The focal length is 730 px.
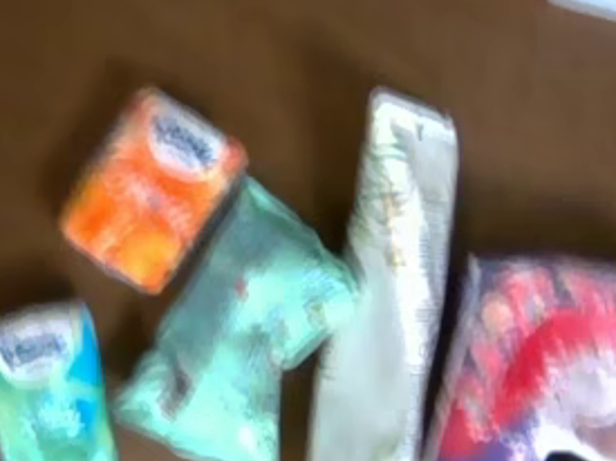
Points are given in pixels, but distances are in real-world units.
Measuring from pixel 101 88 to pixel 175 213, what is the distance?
7.1 cm

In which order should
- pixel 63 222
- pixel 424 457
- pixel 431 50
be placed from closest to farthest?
pixel 63 222 < pixel 424 457 < pixel 431 50

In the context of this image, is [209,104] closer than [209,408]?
No

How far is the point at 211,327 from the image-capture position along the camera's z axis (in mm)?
317

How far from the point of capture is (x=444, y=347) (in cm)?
37.3

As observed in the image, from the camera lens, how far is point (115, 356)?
336mm

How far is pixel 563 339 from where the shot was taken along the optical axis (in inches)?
13.61

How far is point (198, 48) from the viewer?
0.34 meters

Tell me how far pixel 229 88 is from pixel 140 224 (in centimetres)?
8.4

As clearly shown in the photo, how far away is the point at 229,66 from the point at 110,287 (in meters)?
0.12

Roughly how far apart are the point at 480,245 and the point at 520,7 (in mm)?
123

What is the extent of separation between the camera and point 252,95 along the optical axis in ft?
1.16

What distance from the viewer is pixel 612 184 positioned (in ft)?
1.39

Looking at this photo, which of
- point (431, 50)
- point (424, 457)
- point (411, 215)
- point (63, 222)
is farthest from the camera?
point (431, 50)

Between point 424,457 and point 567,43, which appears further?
point 567,43

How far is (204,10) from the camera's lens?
34.2 cm

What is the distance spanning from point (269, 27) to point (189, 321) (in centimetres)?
14.6

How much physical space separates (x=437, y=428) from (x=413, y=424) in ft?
0.04

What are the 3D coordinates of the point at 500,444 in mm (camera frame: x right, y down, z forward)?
(84, 96, 343)

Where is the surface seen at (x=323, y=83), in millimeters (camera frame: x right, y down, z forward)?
(6, -72, 364)

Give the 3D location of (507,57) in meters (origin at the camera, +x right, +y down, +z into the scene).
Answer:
(0.099, -0.089, 0.397)

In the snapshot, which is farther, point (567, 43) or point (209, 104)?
point (567, 43)

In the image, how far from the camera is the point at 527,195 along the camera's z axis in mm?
406
